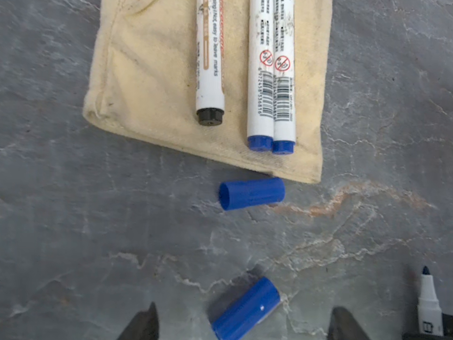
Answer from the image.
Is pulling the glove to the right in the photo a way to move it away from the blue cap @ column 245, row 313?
no
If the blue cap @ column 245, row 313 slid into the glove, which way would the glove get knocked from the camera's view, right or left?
left
